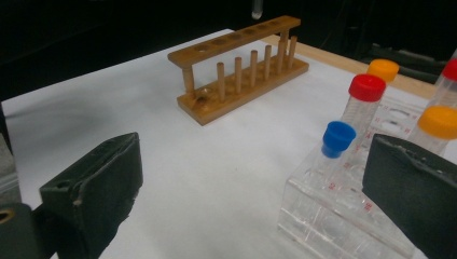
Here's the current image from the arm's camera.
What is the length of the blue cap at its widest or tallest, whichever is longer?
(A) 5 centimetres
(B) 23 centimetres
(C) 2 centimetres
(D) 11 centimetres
(C)
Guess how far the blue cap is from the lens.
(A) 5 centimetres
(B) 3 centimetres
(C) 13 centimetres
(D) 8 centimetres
(C)
